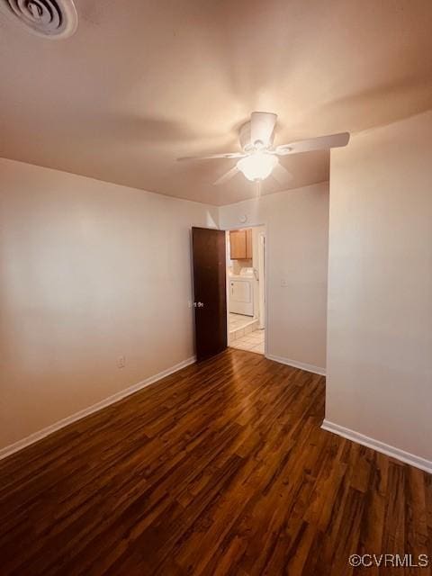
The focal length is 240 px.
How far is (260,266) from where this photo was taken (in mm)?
4902

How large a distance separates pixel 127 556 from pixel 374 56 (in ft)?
8.48

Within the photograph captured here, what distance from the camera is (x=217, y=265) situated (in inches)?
145

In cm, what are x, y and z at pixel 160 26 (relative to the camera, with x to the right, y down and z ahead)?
(-20, -95, 87)

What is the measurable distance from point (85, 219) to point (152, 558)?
8.07ft

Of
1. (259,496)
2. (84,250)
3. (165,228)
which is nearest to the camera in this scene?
(259,496)

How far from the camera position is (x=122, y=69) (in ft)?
3.44

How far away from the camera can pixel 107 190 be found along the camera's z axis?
243 centimetres

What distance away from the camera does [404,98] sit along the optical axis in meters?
1.30

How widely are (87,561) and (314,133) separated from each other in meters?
2.77

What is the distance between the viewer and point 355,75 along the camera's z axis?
111 cm

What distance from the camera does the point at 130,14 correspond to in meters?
0.83

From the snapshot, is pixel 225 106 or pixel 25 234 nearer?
pixel 225 106

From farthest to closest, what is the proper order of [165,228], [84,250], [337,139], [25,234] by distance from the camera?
[165,228] → [84,250] → [25,234] → [337,139]

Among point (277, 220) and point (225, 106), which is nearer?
point (225, 106)

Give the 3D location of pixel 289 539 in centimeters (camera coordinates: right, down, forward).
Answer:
(38, 130, 124)

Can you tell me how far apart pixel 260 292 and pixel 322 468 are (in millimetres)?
3539

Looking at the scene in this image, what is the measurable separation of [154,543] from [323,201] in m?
3.21

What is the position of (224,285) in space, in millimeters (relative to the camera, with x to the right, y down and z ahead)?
(138, -36, 3867)

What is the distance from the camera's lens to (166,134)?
1.57m

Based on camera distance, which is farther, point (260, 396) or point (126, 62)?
point (260, 396)

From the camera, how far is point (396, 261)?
1621mm

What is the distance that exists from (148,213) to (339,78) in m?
2.17
